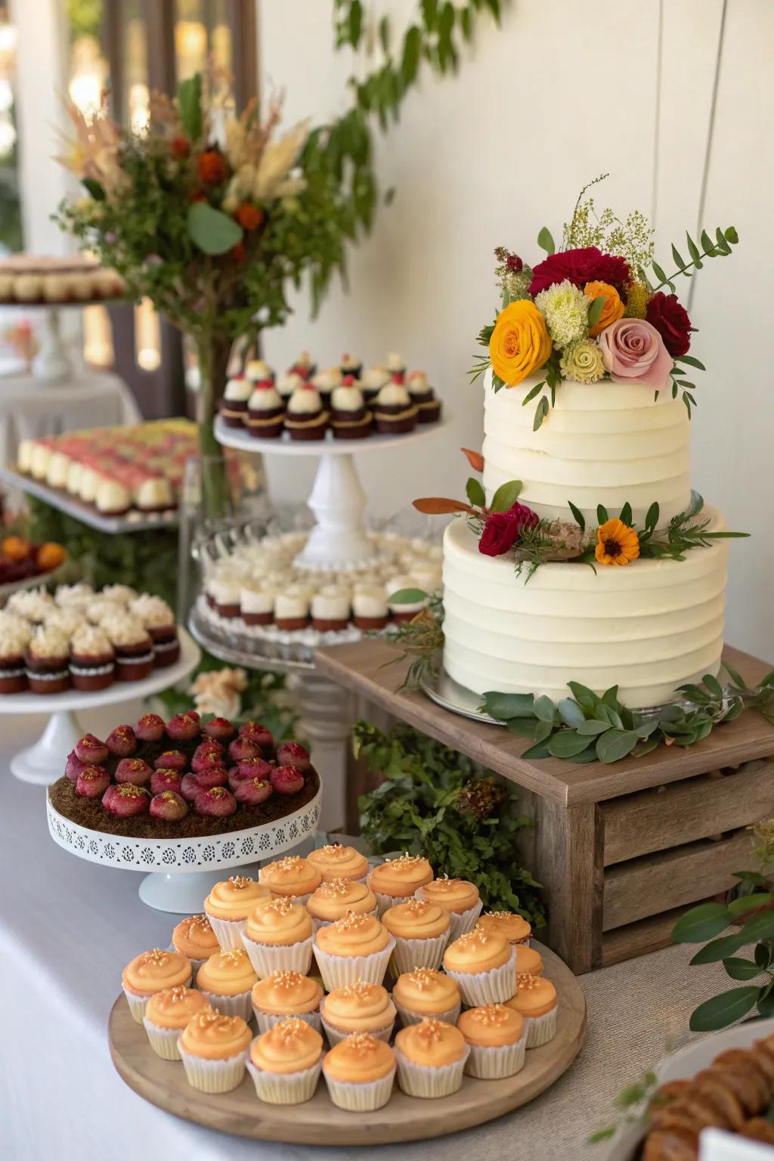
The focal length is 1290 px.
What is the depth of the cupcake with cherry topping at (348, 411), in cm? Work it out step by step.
Edges: (349, 374), (349, 440)
Real span ~ 10.9 cm
Span in pixels = 440 - 374 = 66 px
Distance = focal length * real span / span in pixels = 1290 * 10.9 / 66 = 213.0 cm
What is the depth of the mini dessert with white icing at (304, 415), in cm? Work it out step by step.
Edges: (306, 383), (306, 441)
Real span ~ 9.7 cm
Span in pixels = 441 - 383 = 58 px
Distance = focal length * real span / span in pixels = 1290 * 9.7 / 58 = 215.7 cm
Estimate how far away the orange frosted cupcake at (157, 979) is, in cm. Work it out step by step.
Edges: (128, 1008), (189, 961)
Real span ~ 6.8 cm
Span in pixels = sqrt((189 - 128)**2 + (1008 - 961)**2) = 77 px
Distance = focal length * real span / span in pixels = 1290 * 6.8 / 77 = 113.9 cm
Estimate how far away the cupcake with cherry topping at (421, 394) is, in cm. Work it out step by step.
Edges: (416, 370), (432, 424)
Real span ~ 9.9 cm
Span in pixels = sqrt((432 - 416)**2 + (424 - 370)**2) = 56 px
Distance = focal length * real span / span in pixels = 1290 * 9.9 / 56 = 228.1 cm
